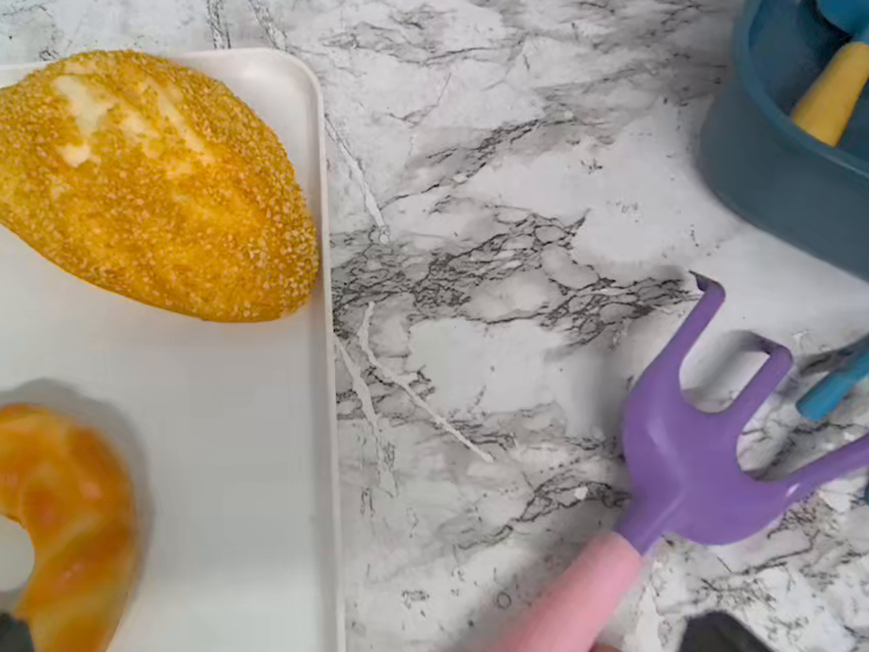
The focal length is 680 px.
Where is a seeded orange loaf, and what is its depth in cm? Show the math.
Pixel: (127, 164)
Endpoints: (111, 289), (191, 69)
Size in the image = sqrt((191 - 111)^2 + (289 - 69)^2) = 234 px
Actual size: about 8.8 cm
Depth = focal length * actual size / size in the image = 680 * 8.8 / 234 = 25.6 cm
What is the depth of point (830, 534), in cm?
24.6
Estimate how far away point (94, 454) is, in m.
0.241
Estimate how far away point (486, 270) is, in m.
0.295
